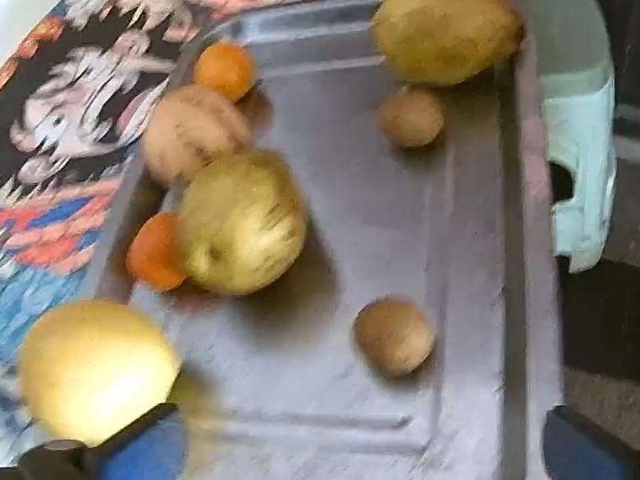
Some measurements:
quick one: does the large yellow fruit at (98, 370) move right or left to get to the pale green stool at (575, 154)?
right

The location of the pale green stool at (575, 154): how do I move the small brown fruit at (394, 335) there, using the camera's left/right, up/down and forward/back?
right by 25.8 centimetres / up by 16.2 centimetres / forward by 54.5 centimetres

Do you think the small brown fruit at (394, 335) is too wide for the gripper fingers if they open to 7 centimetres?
no

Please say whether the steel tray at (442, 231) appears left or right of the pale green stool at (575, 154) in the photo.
left

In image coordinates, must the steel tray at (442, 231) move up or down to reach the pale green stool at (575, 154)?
up

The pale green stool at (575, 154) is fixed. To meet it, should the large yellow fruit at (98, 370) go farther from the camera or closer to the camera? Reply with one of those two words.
farther

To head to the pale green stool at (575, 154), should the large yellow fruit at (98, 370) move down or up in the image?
up

